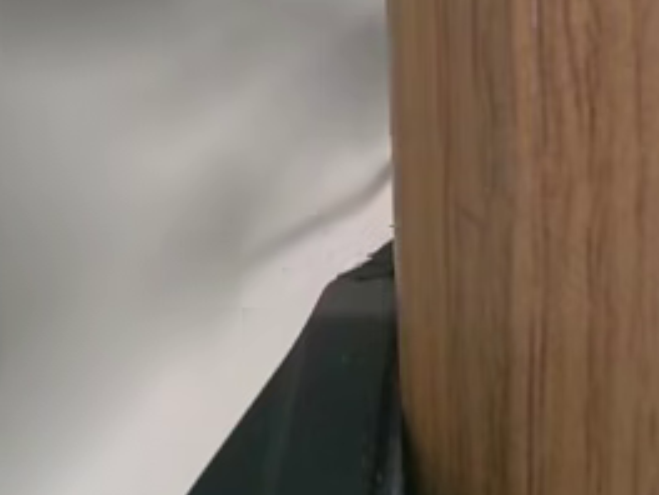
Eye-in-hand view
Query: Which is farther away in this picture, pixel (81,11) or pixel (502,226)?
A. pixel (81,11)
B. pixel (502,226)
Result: A. pixel (81,11)
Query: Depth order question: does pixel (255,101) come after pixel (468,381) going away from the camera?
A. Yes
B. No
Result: A. Yes
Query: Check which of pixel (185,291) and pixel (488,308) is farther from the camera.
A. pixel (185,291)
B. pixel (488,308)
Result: A. pixel (185,291)
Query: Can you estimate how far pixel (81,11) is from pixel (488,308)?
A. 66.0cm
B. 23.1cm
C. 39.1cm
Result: B. 23.1cm
